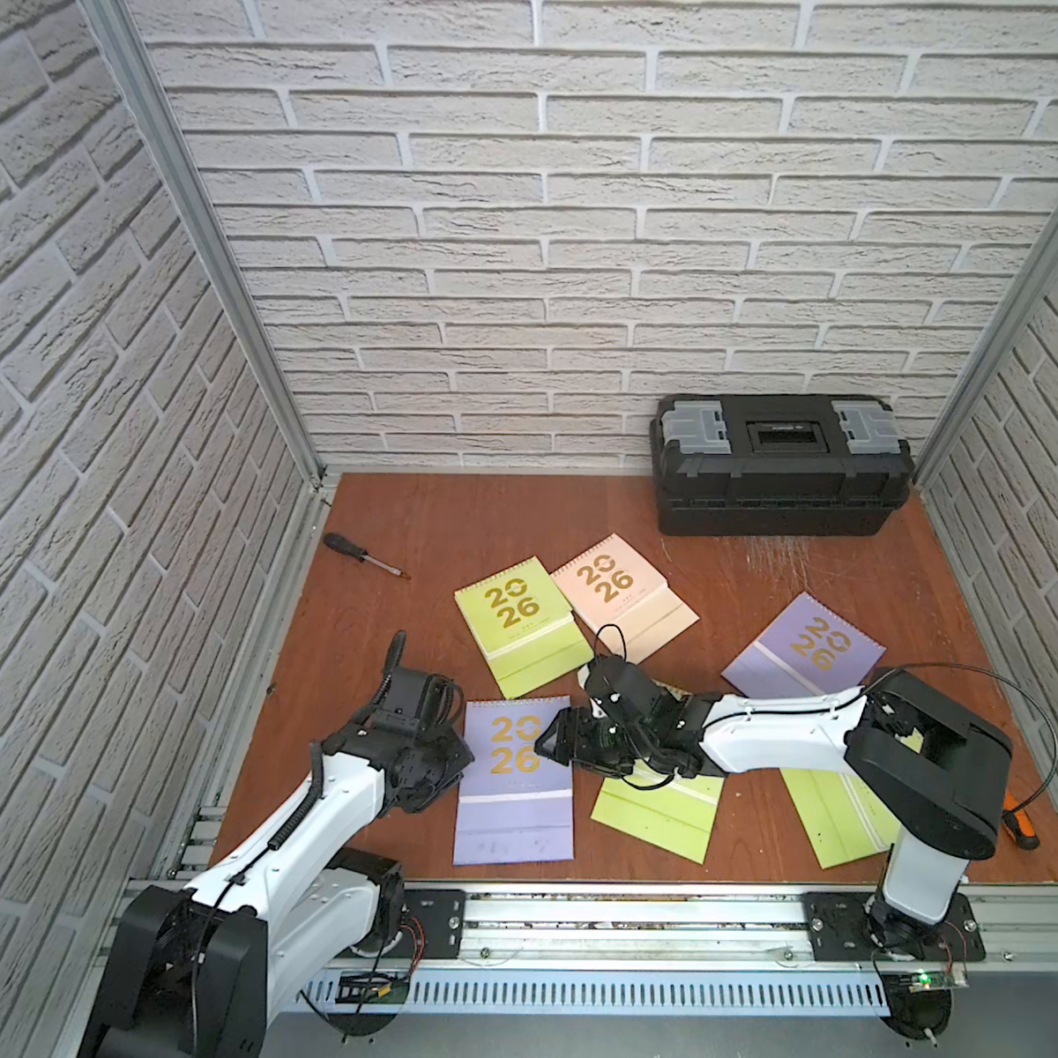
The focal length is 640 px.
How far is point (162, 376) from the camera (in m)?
0.82
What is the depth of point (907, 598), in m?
1.07
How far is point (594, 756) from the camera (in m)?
0.78
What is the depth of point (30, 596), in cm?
62.9
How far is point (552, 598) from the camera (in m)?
1.03
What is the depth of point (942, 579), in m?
1.09
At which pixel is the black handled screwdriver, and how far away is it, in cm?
(339, 544), 110.9 cm
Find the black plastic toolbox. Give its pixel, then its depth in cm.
(724, 464), 101.4 cm
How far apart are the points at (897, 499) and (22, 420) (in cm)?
114.0
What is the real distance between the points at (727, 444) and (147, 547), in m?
0.83
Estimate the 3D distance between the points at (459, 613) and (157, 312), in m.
0.57
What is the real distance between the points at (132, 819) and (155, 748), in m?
0.09
